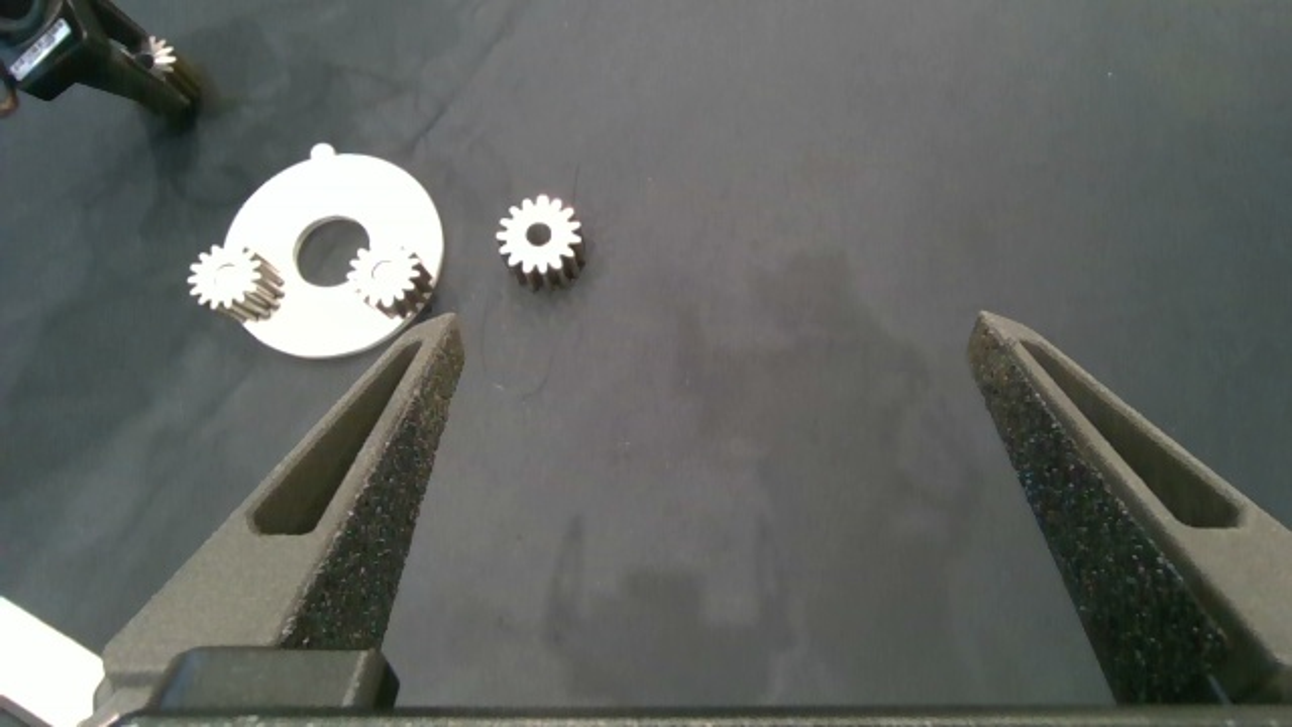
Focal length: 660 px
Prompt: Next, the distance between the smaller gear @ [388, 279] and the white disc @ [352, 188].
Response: Looks like 3.5 inches.

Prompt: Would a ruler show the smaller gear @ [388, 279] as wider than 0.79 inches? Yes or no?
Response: yes

